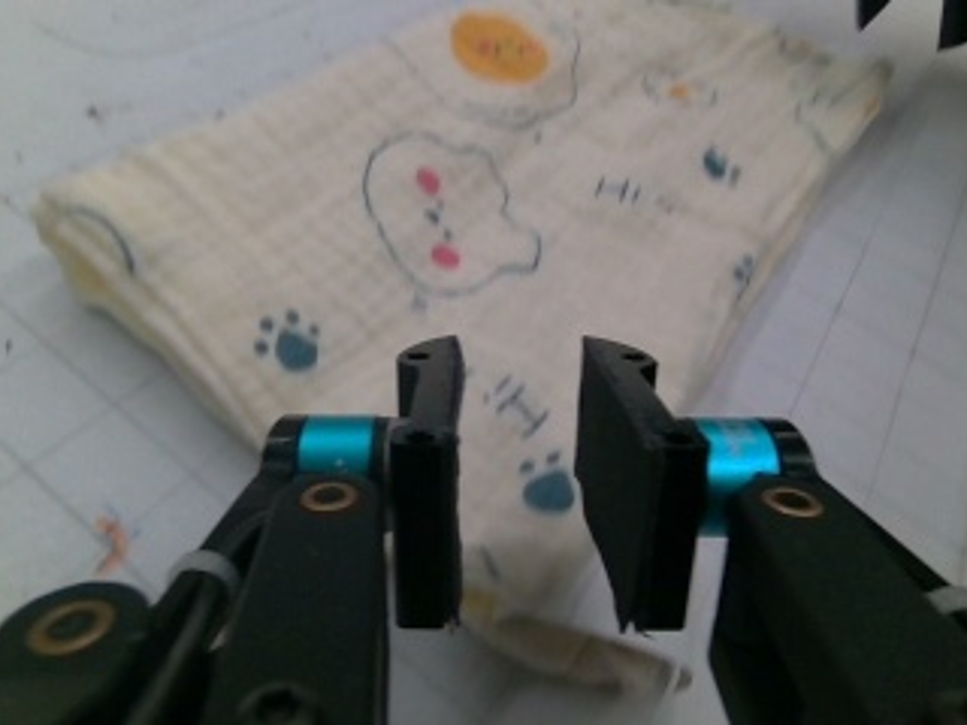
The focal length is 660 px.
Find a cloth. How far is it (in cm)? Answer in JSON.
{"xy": [530, 182], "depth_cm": 21.0}
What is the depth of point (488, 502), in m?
0.138
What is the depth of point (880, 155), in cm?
26.2
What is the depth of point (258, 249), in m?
0.164
